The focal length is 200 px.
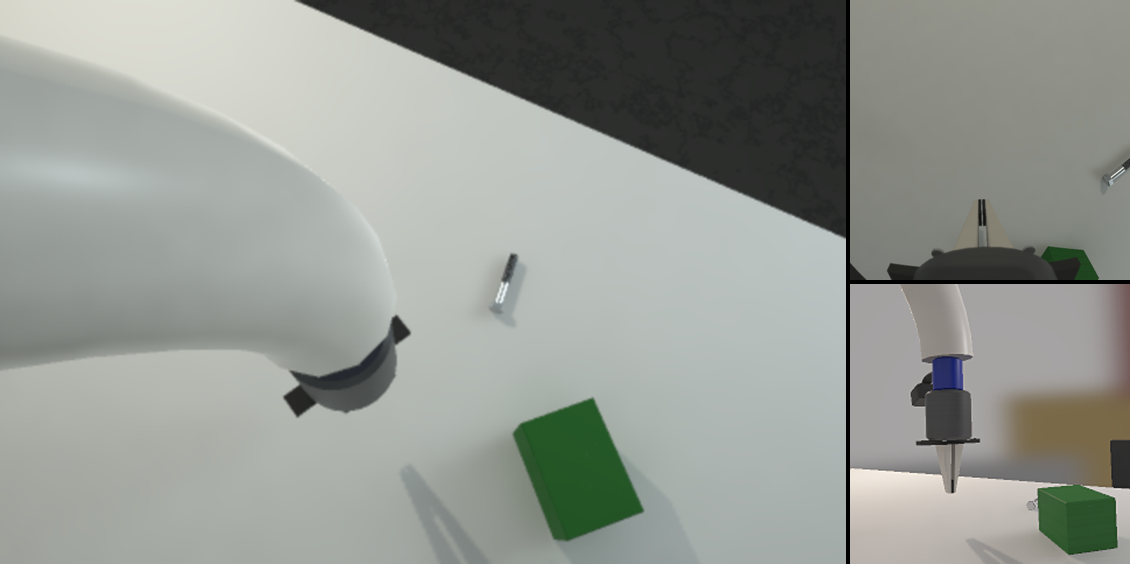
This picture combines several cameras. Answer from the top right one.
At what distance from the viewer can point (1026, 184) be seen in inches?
7.23

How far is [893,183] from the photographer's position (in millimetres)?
180

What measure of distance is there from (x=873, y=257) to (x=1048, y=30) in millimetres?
339

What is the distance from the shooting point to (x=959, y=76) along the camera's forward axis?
0.16m

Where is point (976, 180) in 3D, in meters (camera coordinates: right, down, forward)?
(-0.012, 0.037, 0.181)

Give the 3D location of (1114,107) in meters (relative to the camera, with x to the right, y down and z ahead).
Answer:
(0.123, -0.032, 0.169)

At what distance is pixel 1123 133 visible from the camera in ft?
0.57

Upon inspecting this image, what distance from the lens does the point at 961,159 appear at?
0.577 ft

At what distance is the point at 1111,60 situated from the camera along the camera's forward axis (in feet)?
0.52

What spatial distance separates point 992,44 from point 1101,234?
0.816ft

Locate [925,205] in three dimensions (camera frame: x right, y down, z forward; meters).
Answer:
(-0.065, 0.067, 0.186)

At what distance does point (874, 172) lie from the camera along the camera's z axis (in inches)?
6.96

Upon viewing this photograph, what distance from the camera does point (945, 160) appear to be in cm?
17.6

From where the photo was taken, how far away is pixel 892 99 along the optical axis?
0.16 metres
